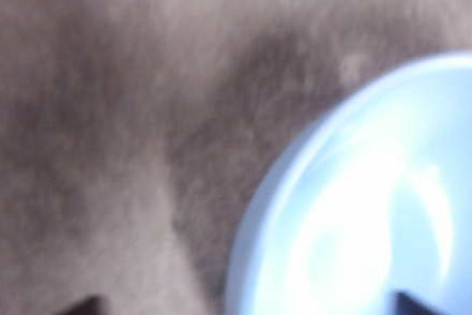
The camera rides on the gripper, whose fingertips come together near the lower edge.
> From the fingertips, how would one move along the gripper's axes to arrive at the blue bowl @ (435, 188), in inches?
Head 2.6 in right, 0.4 in up and 2.4 in forward.
